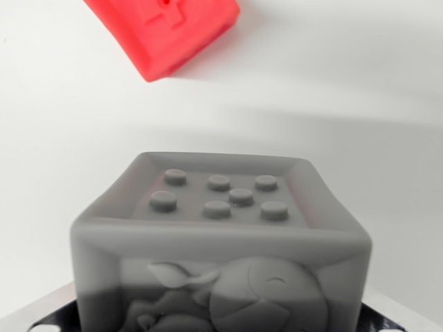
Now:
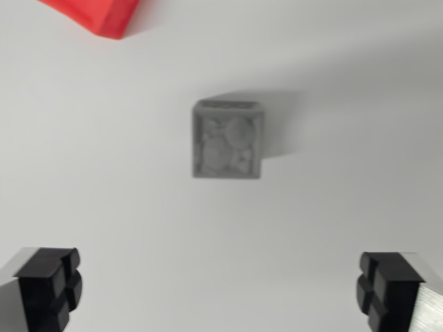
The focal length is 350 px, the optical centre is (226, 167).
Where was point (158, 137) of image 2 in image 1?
hidden
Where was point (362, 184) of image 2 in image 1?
out of view
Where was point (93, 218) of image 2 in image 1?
[39, 270]
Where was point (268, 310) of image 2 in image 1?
out of view
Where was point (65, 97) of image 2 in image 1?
[64, 116]
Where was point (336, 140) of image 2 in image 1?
[369, 286]
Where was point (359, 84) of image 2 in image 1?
[423, 237]
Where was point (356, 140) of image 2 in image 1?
[391, 295]
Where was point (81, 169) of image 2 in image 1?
[48, 209]
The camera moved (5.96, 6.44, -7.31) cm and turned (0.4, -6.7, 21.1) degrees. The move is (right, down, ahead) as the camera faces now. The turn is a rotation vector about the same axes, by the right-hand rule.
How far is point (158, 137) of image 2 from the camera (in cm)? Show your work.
Same point in image 1: hidden, so can't triangulate
Depth ≈ 31.6 cm
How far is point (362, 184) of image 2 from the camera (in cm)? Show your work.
Same point in image 1: out of view, so can't triangulate
Depth ≈ 32.6 cm
